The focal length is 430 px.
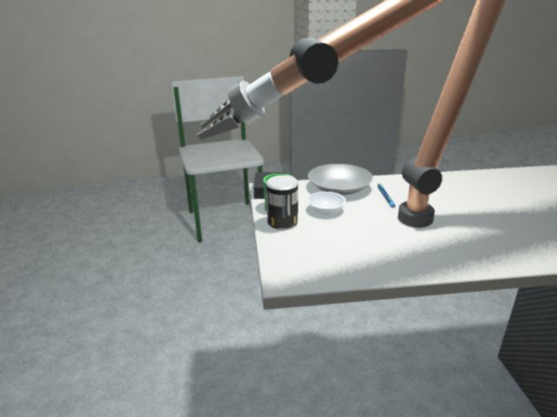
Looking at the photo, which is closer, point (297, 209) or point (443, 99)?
point (443, 99)

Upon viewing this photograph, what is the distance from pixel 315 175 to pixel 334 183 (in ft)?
0.195

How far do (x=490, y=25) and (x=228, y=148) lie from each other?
1.901 metres

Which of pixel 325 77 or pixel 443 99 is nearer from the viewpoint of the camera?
pixel 325 77

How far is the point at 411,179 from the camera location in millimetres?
965

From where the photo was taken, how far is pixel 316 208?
3.416ft

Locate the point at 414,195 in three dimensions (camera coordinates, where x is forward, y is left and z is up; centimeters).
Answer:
(98.3, -31.1, 2.9)

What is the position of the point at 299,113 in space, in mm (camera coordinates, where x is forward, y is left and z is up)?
(2661, -132, 590)

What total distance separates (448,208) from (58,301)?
72.12 inches

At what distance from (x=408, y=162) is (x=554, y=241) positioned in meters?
0.356

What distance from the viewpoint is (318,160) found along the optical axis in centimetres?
282.1

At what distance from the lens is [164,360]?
5.666 feet

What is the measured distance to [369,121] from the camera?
2735 millimetres

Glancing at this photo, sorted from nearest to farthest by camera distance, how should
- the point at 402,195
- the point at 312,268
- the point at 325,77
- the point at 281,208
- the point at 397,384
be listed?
the point at 325,77
the point at 312,268
the point at 281,208
the point at 402,195
the point at 397,384

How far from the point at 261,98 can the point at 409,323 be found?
4.861 feet

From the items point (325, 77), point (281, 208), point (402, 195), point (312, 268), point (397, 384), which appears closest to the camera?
point (325, 77)

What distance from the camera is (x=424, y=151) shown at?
3.092 feet

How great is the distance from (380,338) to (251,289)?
660 mm

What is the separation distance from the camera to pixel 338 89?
2.618m

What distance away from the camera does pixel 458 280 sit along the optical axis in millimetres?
824

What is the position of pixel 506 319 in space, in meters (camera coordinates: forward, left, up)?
(1.908, -1.014, -0.493)

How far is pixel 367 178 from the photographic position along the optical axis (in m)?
1.190
